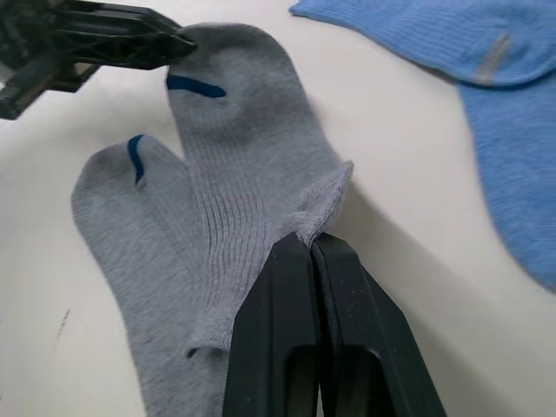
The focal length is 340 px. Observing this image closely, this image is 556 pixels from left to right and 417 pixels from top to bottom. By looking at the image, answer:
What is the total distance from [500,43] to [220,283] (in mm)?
185

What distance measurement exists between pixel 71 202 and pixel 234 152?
0.361 ft

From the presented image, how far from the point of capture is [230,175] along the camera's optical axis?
0.18m

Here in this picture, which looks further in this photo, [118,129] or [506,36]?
[118,129]

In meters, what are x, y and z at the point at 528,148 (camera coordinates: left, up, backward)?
(-0.110, 0.027, -0.146)

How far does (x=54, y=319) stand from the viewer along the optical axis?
0.595 ft

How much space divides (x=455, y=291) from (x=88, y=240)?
0.624 feet

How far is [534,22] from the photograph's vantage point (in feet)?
0.57

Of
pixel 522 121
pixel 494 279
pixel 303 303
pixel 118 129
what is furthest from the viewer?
pixel 118 129

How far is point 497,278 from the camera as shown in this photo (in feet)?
0.42

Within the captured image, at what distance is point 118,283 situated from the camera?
0.569 ft

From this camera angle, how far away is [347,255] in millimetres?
77

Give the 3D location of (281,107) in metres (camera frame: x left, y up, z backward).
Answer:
(-0.003, 0.056, -0.186)

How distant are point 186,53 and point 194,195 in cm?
7.9

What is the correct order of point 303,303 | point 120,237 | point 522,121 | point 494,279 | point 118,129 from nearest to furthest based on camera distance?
1. point 303,303
2. point 494,279
3. point 522,121
4. point 120,237
5. point 118,129

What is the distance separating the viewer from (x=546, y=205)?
13.0cm

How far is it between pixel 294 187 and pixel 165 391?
0.336 ft

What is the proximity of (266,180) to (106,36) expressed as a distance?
0.11 meters

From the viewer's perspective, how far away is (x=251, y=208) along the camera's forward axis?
0.16 meters

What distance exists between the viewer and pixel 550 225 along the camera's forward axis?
0.12 m

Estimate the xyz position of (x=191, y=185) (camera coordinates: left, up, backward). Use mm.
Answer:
(46, 13, -181)

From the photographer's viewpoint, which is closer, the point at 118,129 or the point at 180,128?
the point at 180,128
